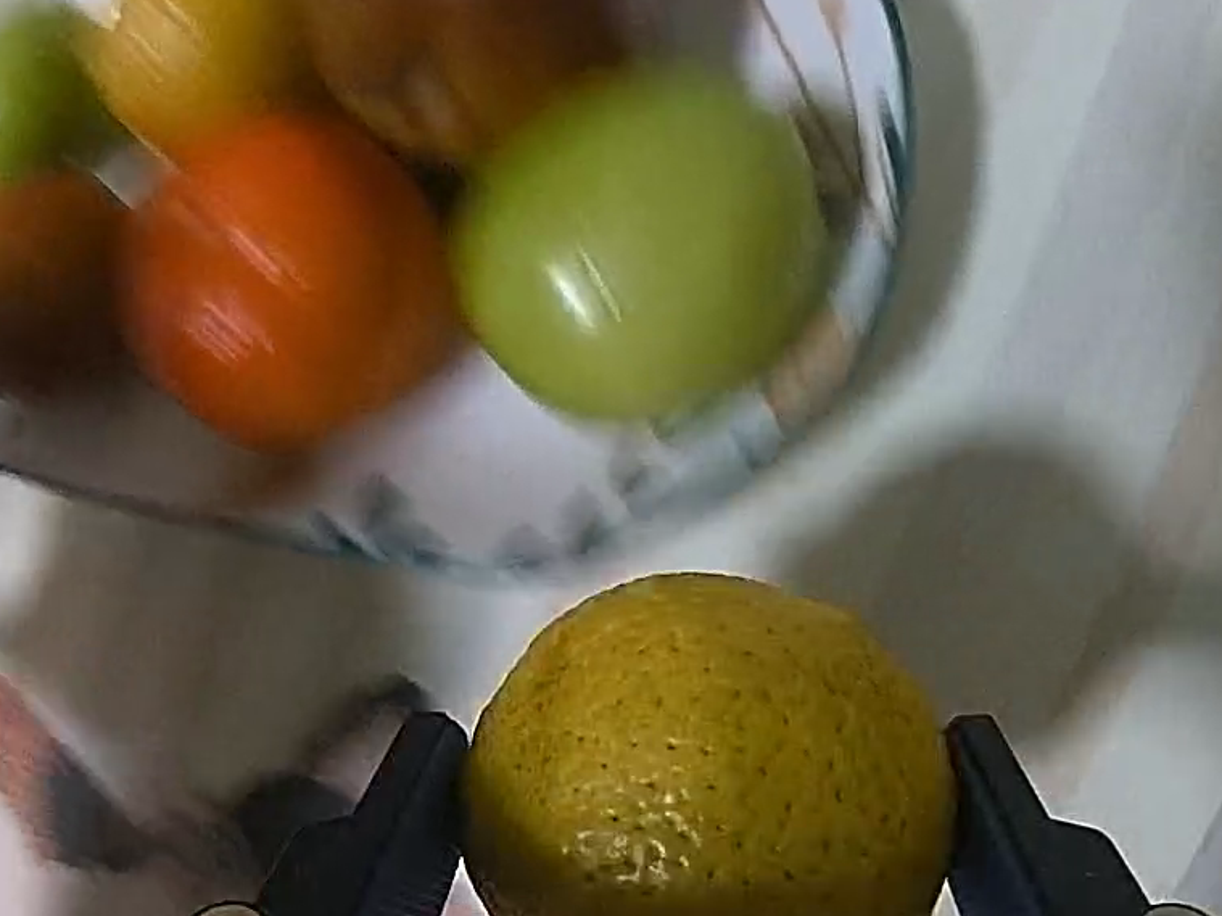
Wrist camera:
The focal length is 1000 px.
The photo shows the plate at 466,478, relative to the yellow fruit at 707,783, on the left.
Given the location of the yellow fruit at 707,783, the move that brings the green apple at 636,245 there in camera terms is 0.9cm to the right, 5.8cm down and 4.4cm back.
Pushing the plate at 466,478 to the yellow fruit at 707,783 moves it, in depth from the camera, closer
The vertical direction in the picture that takes the green apple to the plate at 466,478 is down.
